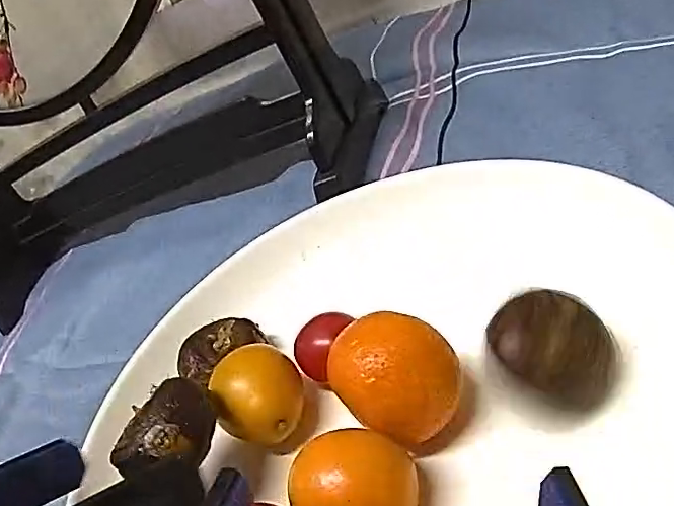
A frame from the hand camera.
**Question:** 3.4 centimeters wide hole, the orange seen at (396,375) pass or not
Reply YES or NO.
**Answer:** NO

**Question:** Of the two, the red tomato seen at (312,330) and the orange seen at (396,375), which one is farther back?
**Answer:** red tomato

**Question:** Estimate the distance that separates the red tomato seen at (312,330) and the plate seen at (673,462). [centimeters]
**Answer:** 13.9

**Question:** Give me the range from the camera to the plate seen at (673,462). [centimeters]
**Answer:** 16.3

